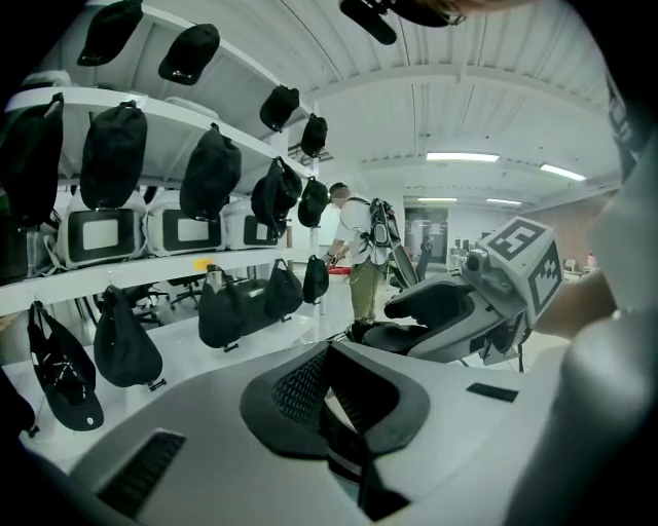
Input: Which one is farther, camera-wise: the surface at x=355, y=168 or the surface at x=445, y=154?
Output: The surface at x=355, y=168
Input: Now find how far the surface at x=300, y=241 is from the surface at x=276, y=198. Give it in metres.
Output: Around 4.09 metres
Input: If I'm looking through this camera, how far away is the surface at x=324, y=236? Give it in metres.
Output: Around 4.61 metres
Input: distance camera the surface at x=300, y=241
Give it in metres.
Output: Around 4.54 metres
Input: Need depth of the surface at x=276, y=198 from the camera. Give it in metres.
Output: Around 0.52 metres
Input: Could you check which is nearer to the camera, the surface at x=382, y=259 or the surface at x=268, y=214?
Output: The surface at x=268, y=214
